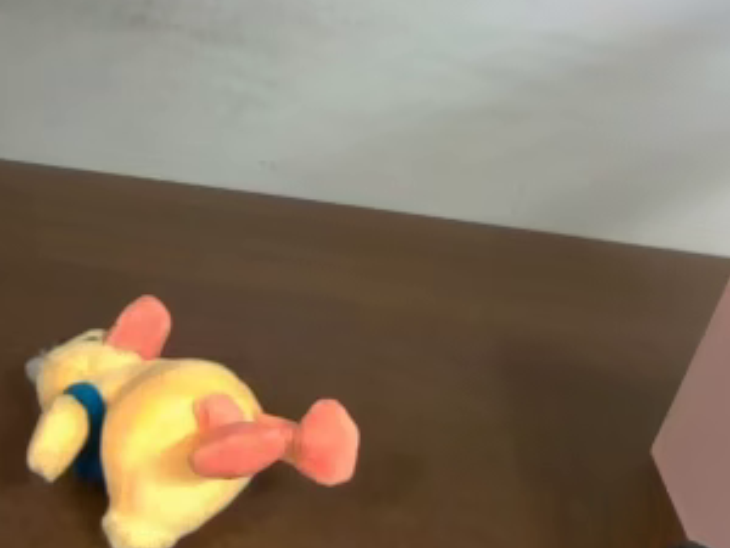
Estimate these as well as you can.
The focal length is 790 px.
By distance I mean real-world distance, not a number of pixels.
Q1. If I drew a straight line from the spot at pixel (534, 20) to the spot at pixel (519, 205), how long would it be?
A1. 14.0 cm.

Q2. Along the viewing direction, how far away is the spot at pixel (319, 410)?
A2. 31.1 cm.

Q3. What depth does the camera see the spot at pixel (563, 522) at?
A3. 36.0 cm.

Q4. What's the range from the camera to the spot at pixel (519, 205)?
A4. 64.1 cm.

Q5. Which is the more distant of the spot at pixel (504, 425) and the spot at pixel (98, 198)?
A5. The spot at pixel (98, 198).

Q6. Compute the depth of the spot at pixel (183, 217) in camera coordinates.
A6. 57.4 cm.

